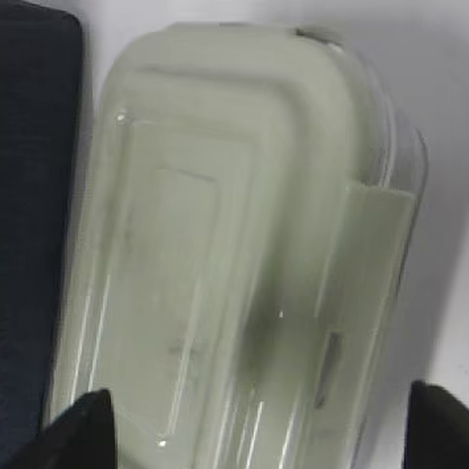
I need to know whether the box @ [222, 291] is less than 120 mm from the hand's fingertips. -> yes
